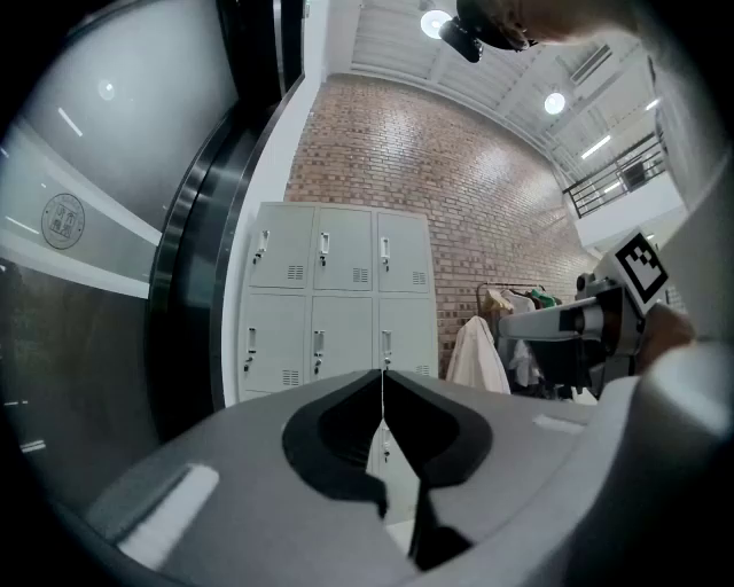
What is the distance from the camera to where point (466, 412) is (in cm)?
5.3

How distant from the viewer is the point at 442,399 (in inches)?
2.51

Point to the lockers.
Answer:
(338,308)
